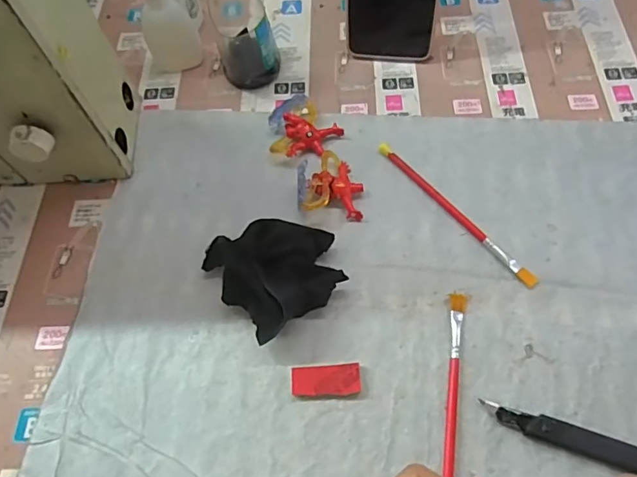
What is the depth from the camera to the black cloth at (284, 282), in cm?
34.0
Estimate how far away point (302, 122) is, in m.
0.391
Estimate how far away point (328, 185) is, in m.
0.361
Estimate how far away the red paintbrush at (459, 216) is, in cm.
37.0
